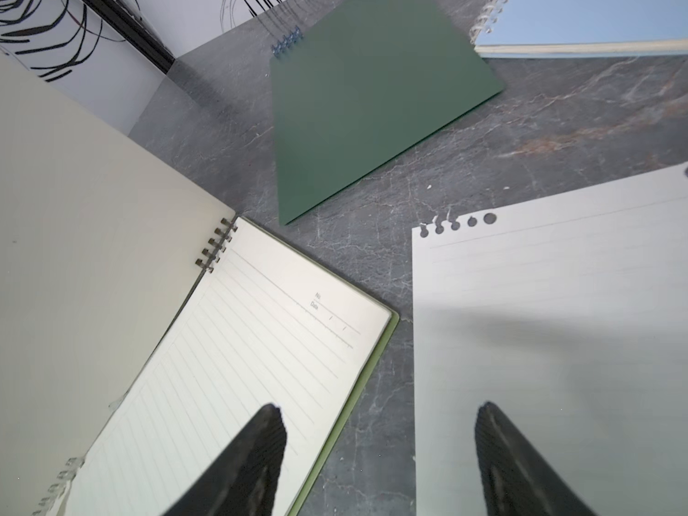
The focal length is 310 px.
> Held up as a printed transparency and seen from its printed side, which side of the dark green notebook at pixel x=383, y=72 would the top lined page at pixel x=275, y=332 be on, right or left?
left
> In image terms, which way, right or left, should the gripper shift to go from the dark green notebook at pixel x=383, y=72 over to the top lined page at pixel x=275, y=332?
left
